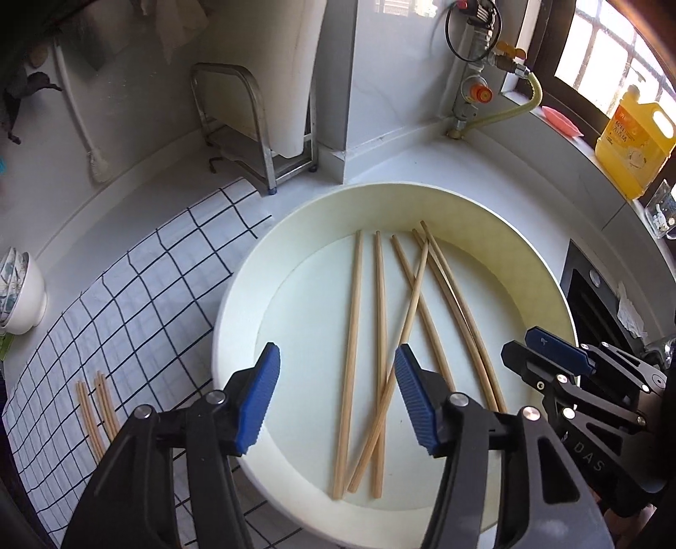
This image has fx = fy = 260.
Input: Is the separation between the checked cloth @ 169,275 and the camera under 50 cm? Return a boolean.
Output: True
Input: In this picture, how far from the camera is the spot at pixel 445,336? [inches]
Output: 8.2
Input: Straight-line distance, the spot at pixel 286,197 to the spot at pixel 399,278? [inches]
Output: 7.1
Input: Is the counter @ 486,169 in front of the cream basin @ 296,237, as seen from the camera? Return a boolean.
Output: False
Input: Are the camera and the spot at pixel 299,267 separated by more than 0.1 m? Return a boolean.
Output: True
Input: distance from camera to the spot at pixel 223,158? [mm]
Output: 353
